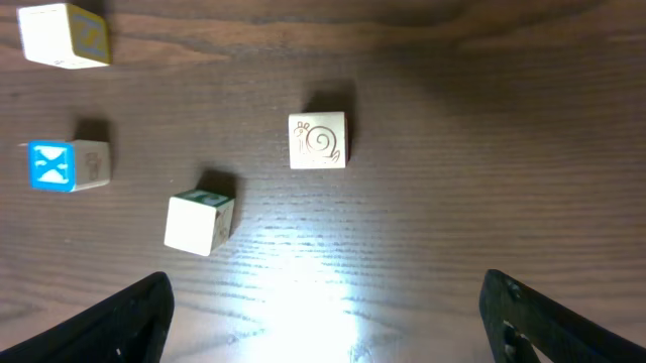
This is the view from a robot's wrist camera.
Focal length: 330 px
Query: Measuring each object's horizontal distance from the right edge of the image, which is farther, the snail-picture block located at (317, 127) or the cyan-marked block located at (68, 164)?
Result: the cyan-marked block
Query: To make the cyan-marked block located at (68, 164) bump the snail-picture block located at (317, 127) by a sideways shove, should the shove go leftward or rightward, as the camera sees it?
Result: rightward
